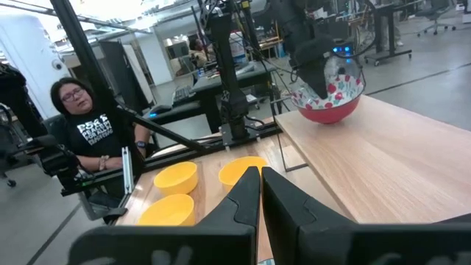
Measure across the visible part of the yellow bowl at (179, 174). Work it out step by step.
Real size ≈ 12.2 cm
Opposite edges: (153, 181), (197, 176)
Size in pixels = √((197 − 153)² + (181 − 176)²) = 44 px
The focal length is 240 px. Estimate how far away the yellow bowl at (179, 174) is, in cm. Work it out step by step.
Distance from the camera = focal length × real size / size in pixels = 240 × 12.2 / 44 = 66.5 cm
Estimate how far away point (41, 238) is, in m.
2.187
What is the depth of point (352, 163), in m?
0.314
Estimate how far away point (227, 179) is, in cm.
58.0
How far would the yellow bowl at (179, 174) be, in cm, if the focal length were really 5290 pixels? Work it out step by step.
Distance from the camera = focal length × real size / size in pixels = 5290 × 12.2 / 44 = 1466.8 cm
